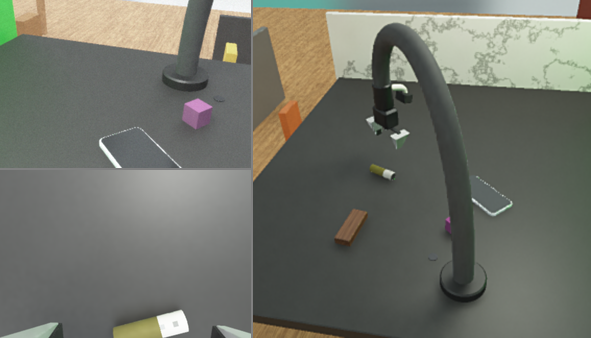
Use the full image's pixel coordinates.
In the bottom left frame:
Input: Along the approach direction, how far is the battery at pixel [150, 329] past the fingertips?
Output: The battery at pixel [150, 329]: 0.062 metres.
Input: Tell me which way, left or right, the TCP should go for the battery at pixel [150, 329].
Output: Pretty sure it's right.
